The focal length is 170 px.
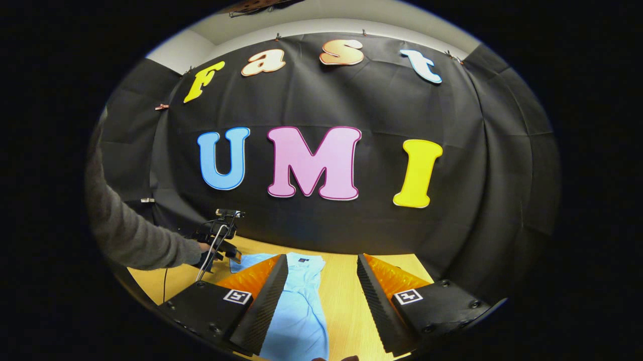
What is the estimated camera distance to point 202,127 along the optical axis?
0.559 m

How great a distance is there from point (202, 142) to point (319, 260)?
0.804 m

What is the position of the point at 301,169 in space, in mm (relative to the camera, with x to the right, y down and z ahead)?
(-78, -68, 599)

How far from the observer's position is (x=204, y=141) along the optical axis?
563 millimetres

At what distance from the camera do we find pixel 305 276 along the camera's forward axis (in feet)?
1.609

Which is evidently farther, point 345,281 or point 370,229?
point 370,229

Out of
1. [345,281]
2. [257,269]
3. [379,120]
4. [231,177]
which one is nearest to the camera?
[257,269]

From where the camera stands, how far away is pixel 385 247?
0.649 metres

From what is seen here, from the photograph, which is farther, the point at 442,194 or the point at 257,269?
the point at 442,194

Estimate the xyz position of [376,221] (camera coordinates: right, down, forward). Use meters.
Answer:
(0.223, 0.171, 0.623)

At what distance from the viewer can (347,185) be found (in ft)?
1.963

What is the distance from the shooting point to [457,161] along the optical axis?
1.636ft

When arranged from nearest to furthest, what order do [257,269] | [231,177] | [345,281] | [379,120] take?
[257,269], [345,281], [379,120], [231,177]

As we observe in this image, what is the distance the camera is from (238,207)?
0.681 meters

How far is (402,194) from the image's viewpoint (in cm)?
57.8

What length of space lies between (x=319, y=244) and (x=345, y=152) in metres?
0.480

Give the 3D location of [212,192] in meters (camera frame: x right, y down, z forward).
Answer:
(-0.543, 0.041, 0.655)

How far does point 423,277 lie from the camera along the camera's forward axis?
42.2 centimetres

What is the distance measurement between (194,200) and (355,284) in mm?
906

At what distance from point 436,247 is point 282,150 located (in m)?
0.881

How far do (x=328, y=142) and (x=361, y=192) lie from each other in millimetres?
251

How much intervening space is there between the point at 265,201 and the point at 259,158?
0.210 metres

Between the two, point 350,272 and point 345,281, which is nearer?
point 345,281
